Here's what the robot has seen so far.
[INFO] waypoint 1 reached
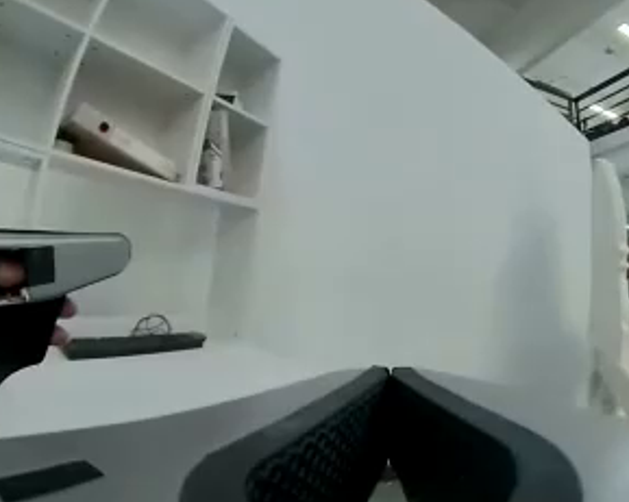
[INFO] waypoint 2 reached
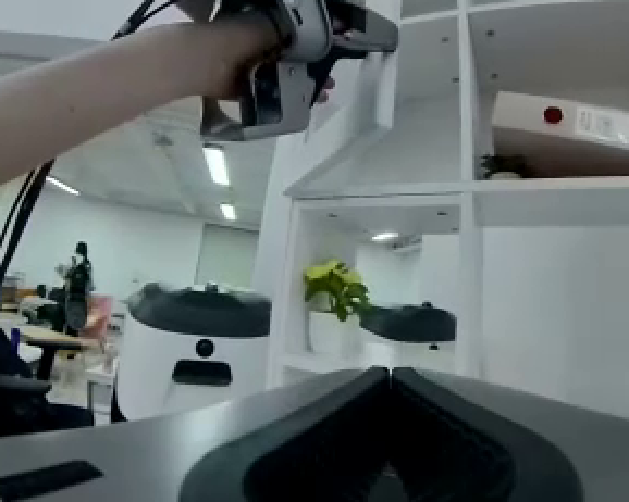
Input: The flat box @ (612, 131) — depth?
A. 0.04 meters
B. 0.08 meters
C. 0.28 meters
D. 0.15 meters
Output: C. 0.28 meters
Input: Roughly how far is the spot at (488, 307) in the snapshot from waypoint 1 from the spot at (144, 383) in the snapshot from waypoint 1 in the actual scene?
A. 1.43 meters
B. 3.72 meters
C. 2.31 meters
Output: A. 1.43 meters
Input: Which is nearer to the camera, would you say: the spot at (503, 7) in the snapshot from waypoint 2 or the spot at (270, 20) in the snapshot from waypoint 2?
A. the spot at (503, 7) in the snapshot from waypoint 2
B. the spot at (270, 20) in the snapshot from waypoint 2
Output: B. the spot at (270, 20) in the snapshot from waypoint 2
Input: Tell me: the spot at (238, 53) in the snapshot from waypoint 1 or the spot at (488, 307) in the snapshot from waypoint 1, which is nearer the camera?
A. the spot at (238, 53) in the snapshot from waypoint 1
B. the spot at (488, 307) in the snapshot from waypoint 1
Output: A. the spot at (238, 53) in the snapshot from waypoint 1
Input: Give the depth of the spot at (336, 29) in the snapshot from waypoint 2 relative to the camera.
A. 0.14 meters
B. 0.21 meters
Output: B. 0.21 meters
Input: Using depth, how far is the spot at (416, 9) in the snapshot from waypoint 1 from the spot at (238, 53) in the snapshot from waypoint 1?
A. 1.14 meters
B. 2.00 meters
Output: A. 1.14 meters
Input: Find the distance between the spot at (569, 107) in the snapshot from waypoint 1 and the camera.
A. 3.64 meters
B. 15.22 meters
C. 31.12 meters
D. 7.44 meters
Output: A. 3.64 meters
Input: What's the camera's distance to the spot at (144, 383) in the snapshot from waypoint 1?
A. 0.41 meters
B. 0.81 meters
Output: B. 0.81 meters
